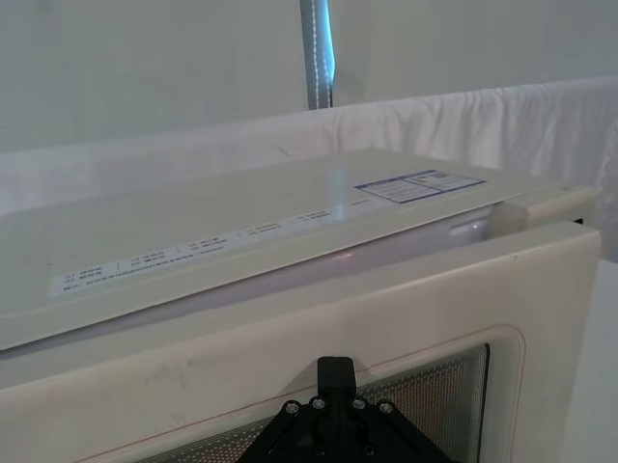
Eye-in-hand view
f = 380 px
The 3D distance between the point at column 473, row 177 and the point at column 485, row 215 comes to 3.0 inches.
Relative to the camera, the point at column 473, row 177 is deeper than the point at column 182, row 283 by 5.7 inches.
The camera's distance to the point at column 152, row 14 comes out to 25.5 inches.
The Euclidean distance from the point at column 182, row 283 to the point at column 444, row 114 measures 23.0 inches.
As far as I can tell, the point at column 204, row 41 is 27.4 inches from the camera.
